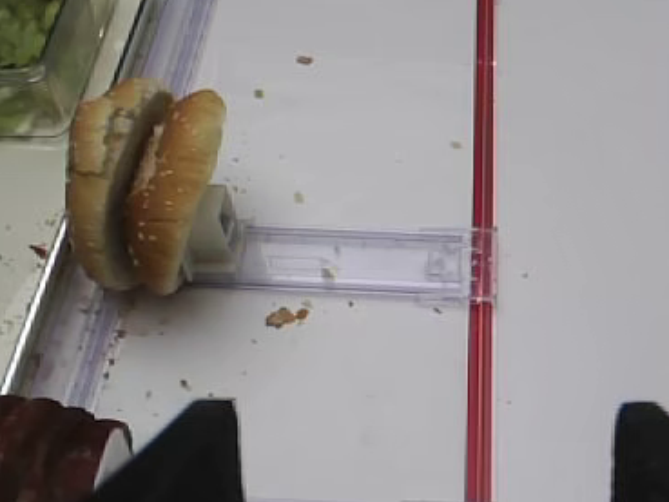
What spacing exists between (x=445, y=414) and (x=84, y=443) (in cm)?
13.9

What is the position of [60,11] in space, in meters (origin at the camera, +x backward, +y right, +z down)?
(-0.447, -0.132, -0.117)

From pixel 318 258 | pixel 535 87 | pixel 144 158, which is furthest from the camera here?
pixel 535 87

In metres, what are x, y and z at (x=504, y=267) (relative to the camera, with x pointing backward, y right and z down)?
(-0.402, 0.078, 0.008)

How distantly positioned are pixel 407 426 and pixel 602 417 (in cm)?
8.1

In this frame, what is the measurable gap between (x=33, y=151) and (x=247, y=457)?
202 millimetres

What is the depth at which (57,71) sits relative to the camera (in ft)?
1.456

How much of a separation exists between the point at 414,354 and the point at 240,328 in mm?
77

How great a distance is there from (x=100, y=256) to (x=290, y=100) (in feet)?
0.516

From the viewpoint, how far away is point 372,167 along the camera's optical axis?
440 millimetres

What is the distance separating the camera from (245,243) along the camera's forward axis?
417 millimetres

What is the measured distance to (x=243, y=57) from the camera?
0.493 meters

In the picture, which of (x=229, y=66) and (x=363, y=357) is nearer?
(x=363, y=357)

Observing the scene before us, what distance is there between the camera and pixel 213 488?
0.364 feet

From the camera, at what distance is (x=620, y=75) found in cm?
46.9

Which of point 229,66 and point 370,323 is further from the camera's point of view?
point 229,66

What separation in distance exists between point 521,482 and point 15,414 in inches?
7.31

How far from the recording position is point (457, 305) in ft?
1.289

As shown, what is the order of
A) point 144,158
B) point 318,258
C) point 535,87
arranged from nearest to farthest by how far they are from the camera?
point 144,158
point 318,258
point 535,87

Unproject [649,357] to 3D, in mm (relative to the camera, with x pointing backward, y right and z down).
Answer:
(-371, 135, 46)

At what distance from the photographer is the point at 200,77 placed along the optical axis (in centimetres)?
48.8

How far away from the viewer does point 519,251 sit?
406 millimetres
